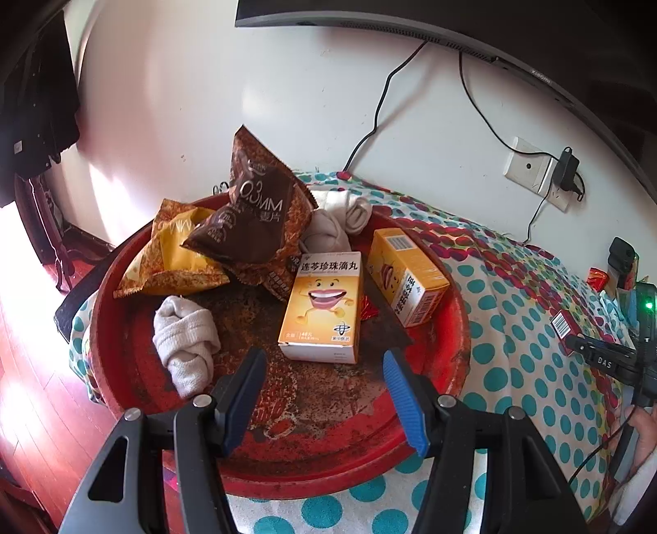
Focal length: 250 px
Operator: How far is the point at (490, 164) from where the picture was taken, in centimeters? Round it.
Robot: Approximately 35 cm
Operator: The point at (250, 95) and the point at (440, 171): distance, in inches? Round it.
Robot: Approximately 16 in
